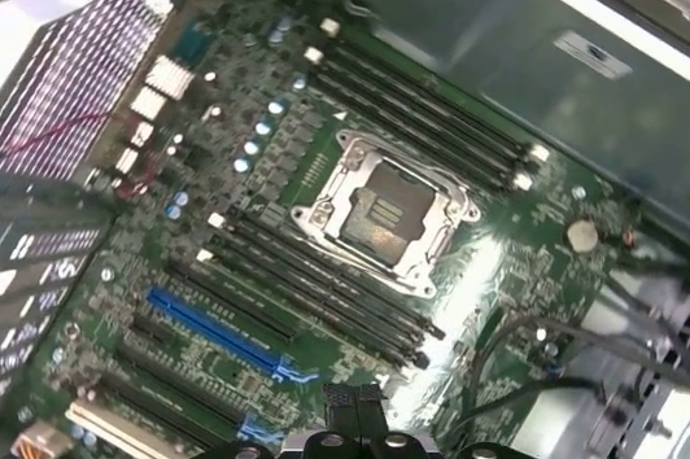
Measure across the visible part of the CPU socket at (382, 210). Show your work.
True size ≈ 8.4 cm
Edges: (327, 181), (446, 244)
Apparent size = √((446 − 327)² + (244 − 181)²) = 135 px
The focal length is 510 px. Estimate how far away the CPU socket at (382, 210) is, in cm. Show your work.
Depth = focal length × true size ÷ apparent size = 510 × 8.4 ÷ 135 = 31.7 cm
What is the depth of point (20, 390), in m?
0.316
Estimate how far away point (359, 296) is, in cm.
32.0
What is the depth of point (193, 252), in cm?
31.9
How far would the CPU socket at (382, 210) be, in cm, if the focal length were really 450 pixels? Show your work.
Depth = focal length × true size ÷ apparent size = 450 × 8.4 ÷ 135 = 28.0 cm
